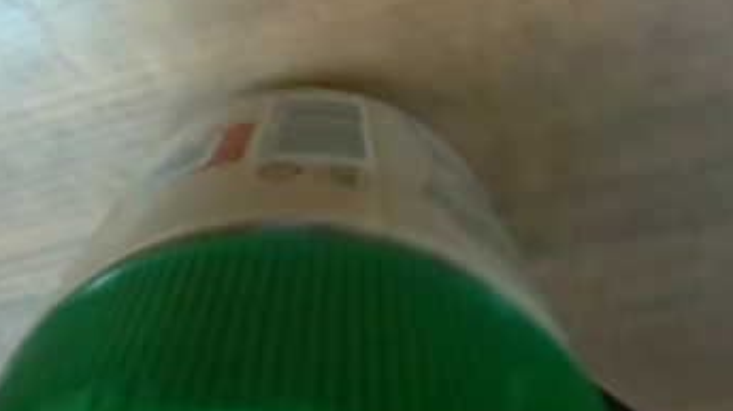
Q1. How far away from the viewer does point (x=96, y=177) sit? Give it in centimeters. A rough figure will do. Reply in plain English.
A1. The z-distance from the camera to point (x=96, y=177) is 13 centimeters.

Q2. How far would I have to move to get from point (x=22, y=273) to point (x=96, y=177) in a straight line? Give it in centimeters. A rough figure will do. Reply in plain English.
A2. The segment joining point (x=22, y=273) and point (x=96, y=177) has a length of 3 centimeters.

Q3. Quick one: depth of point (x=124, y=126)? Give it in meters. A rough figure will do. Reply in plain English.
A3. In this image, the depth of point (x=124, y=126) is roughly 0.12 meters.

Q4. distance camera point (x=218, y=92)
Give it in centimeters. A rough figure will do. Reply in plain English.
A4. The range from the camera to point (x=218, y=92) is 12 centimeters.

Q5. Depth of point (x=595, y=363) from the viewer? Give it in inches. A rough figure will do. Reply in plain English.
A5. In this image, the depth of point (x=595, y=363) is roughly 6 inches.

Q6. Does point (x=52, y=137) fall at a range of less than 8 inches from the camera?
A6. Yes

